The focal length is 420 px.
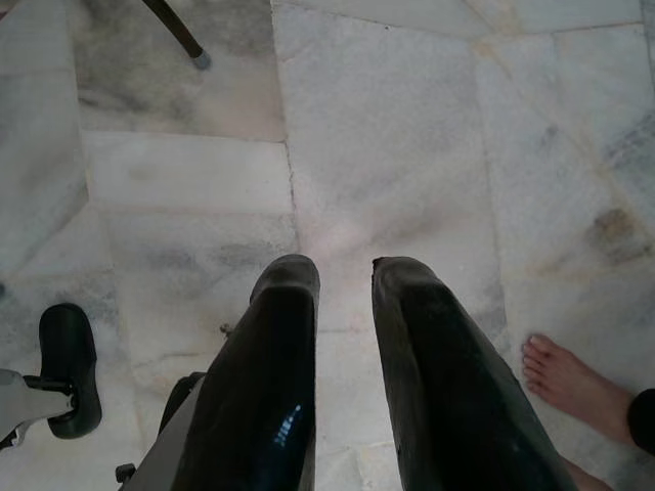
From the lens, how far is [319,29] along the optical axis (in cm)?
66.7

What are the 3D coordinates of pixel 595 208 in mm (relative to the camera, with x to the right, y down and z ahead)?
(454, -58, 701)

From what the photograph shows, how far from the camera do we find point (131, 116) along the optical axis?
2.115 feet

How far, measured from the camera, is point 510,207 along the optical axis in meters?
0.688

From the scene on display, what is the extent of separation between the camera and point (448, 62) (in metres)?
0.686

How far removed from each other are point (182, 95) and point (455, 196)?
1.537 ft

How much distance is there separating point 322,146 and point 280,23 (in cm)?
21.2

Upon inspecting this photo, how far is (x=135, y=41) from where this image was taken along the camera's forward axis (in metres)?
0.645

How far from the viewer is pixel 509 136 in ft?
2.274

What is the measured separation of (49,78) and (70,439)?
54.4 centimetres

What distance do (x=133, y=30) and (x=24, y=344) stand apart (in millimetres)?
513

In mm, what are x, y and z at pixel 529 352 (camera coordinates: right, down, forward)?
(323, 177, 662)

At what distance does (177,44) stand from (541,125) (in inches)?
24.22

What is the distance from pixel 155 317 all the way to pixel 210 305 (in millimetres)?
85

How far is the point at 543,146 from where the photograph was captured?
700 millimetres

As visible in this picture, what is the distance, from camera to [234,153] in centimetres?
65.3

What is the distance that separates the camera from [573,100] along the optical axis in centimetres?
70.6

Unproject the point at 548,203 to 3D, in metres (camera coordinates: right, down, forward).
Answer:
(0.370, -0.066, 0.695)
